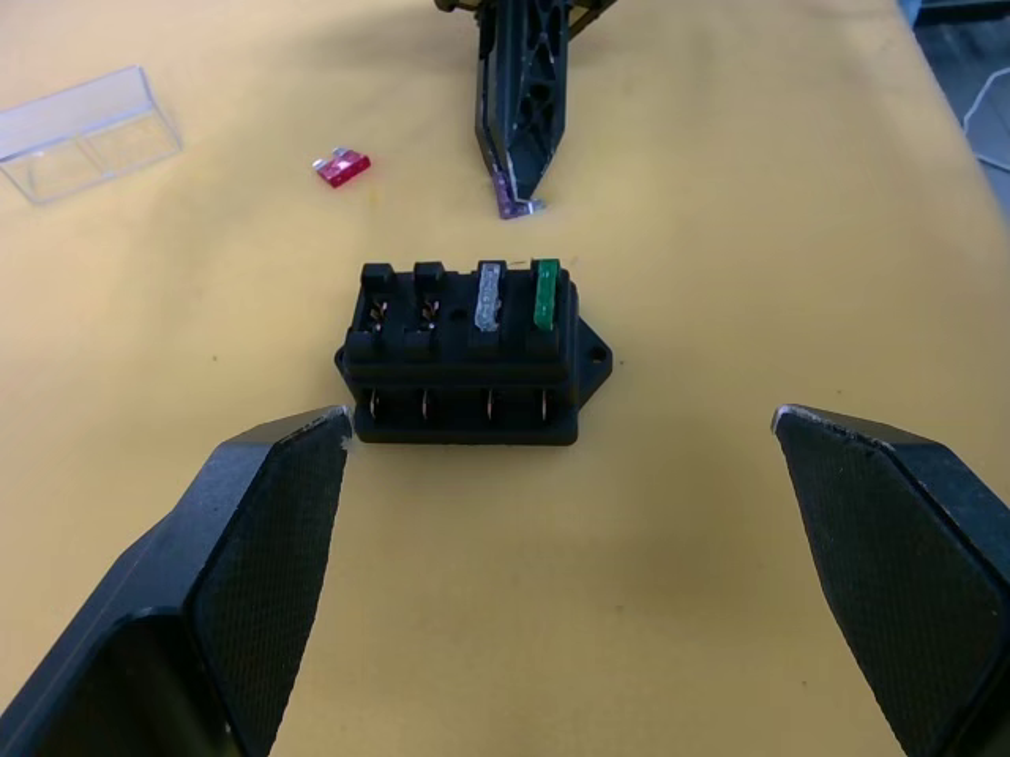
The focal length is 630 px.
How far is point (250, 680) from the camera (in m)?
0.066
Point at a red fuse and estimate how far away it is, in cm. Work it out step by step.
Location: (344, 164)
Endpoints: (322, 177), (360, 153)
Span in the image = √((360 - 322)² + (177 - 153)²) = 45 px
Actual span ≈ 1.8 cm
Distance from the camera = focal length · actual span / span in the image = 630 · 1.8 / 45 = 25.2 cm
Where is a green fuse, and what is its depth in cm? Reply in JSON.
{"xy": [548, 268], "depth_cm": 15.9}
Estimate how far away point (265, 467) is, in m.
0.072
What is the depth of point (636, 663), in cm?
13.5
